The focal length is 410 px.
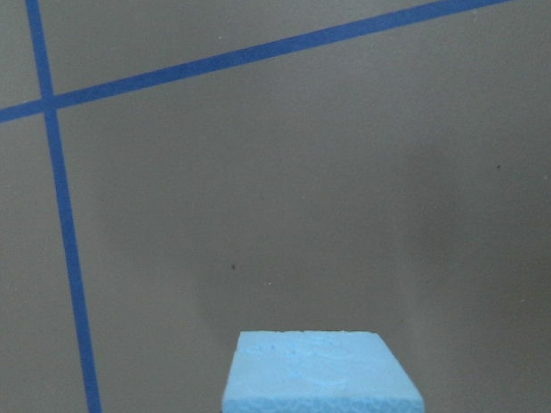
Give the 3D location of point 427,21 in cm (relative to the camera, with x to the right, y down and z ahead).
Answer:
(9.5, -11.5, 25.4)

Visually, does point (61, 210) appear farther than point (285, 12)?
Yes

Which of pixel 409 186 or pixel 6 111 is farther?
pixel 6 111

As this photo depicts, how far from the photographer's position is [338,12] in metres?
0.26

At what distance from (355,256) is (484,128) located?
0.11 metres

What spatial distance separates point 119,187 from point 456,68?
23.2 cm

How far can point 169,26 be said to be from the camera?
0.28 metres

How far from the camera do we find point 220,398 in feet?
0.89

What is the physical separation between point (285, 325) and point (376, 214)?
9.2cm

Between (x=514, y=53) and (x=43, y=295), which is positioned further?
(x=43, y=295)

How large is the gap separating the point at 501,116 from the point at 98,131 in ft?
0.86

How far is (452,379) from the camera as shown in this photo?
247mm

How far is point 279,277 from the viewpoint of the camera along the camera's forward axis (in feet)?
0.87

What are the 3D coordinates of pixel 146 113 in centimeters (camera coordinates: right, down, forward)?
(-8.9, -6.4, 28.3)

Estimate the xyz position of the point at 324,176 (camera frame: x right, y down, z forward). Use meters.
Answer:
(0.031, -0.019, 0.262)

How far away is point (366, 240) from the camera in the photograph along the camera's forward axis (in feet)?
0.84

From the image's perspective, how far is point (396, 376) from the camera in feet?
0.36

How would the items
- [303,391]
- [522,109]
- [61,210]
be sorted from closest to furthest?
1. [303,391]
2. [522,109]
3. [61,210]

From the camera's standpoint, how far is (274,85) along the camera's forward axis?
0.881 feet

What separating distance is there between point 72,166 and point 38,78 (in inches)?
2.74

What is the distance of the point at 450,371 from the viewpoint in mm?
248

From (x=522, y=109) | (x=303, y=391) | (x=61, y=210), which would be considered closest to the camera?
(x=303, y=391)

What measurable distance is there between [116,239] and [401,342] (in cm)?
19.9
